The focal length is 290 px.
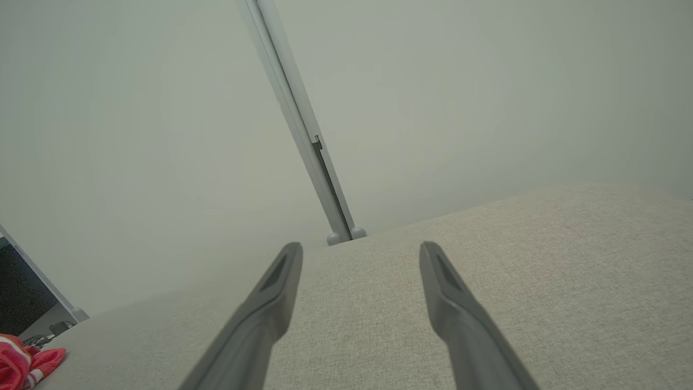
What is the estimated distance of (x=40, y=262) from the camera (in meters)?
0.936

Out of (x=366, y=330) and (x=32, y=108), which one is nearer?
(x=366, y=330)

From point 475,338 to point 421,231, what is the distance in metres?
0.365

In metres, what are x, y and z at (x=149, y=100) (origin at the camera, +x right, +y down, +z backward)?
(-0.475, -0.227, -0.728)

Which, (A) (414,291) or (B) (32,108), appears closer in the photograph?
(A) (414,291)

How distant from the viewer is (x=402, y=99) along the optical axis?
682 mm

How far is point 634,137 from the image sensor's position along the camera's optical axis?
66.1cm

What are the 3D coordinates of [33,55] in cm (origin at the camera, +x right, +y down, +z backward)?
(-74.6, -33.5, -70.6)

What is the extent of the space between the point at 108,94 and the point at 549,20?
1.006 metres

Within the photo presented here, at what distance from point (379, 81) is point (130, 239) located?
848 millimetres

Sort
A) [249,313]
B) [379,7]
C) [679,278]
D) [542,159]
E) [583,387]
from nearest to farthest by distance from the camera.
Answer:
1. [249,313]
2. [583,387]
3. [679,278]
4. [379,7]
5. [542,159]

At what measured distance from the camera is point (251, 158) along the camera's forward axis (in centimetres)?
76.3

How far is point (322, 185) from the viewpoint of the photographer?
0.780 metres

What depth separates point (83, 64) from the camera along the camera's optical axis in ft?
2.322

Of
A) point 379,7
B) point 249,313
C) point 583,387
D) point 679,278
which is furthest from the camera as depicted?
point 379,7

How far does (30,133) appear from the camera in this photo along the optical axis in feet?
2.547

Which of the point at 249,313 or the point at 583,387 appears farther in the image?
the point at 583,387

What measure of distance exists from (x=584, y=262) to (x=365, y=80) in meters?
0.552

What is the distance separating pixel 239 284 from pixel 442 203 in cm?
53.8

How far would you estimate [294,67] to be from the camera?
0.679 meters

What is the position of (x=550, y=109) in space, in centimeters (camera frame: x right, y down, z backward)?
(46.2, -19.4, -65.9)

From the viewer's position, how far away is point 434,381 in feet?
0.654

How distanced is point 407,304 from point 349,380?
9.3cm
